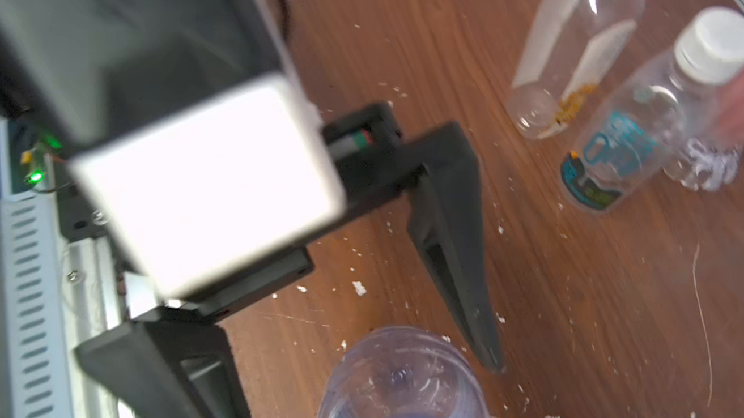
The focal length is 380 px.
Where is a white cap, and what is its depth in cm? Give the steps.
Pixel: (716, 45)
Endpoints: (691, 22), (740, 70)
Size in the image = √((740 − 691)² + (70 − 22)²) = 69 px
Real size ≈ 4.2 cm
Depth = focal length × real size / size in the image = 380 × 4.2 / 69 = 23.1 cm
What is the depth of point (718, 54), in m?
0.235
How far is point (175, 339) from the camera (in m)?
0.128
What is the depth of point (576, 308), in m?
0.355
